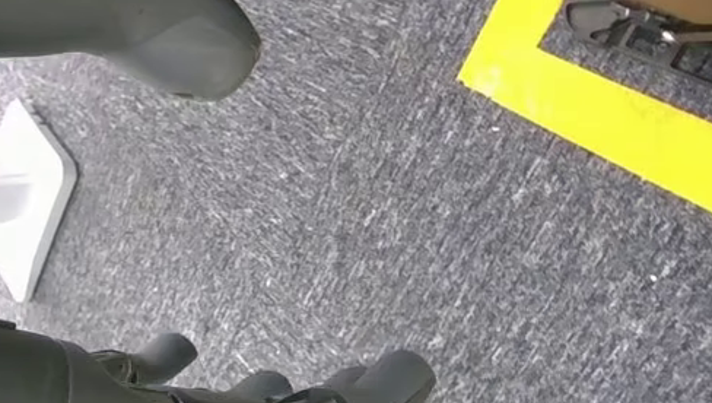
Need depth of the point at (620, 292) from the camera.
Approximately 54.4 cm
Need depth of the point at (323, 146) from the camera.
Approximately 75.1 cm
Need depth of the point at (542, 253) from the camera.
Approximately 58.5 cm
